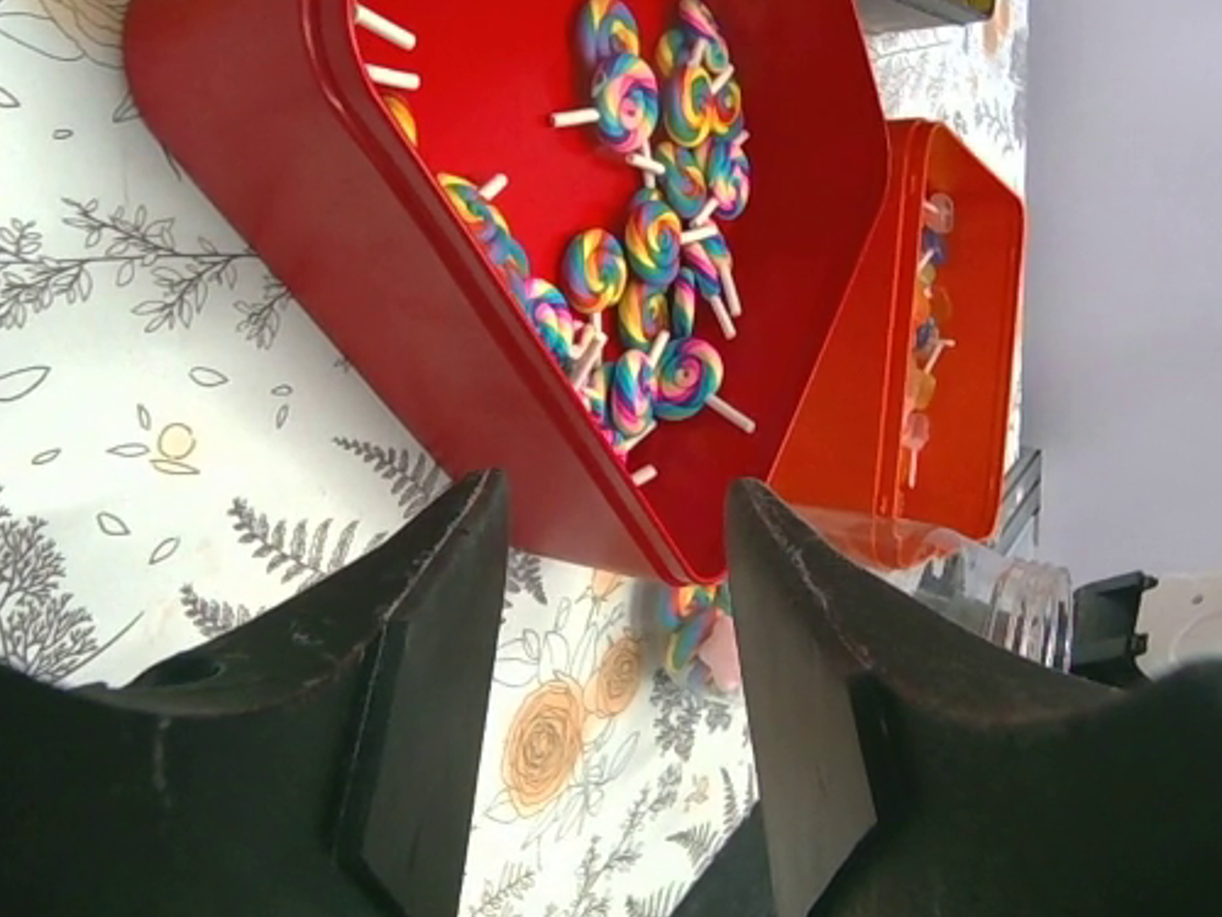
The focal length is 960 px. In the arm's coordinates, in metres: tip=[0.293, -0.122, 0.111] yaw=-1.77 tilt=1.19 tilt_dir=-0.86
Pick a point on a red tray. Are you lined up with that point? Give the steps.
Red tray: pixel (243, 52)
Going straight down, the gripper lands at: (244, 451)
Gap right in the image ~ -0.026 m
Gap up in the image ~ 0.070 m
Image right, in the arm's axes = (cos(yaw), sin(yaw)) = (cos(-1.77), sin(-1.77)) = (-0.198, -0.980)
Image up, in the arm's axes = (-sin(yaw), cos(yaw)) = (0.980, -0.198)
Move = gap right * image right + gap up * image up = -0.026 * (-0.198, -0.980) + 0.070 * (0.980, -0.198) = (0.074, 0.012) m
Target = tip + move = (0.293, -0.122) + (0.074, 0.012) = (0.367, -0.110) m
Length of the move = sqrt(0.074**2 + 0.012**2) = 0.075 m
Lined up (within 0.02 m)? 0.075 >= 0.02, so no
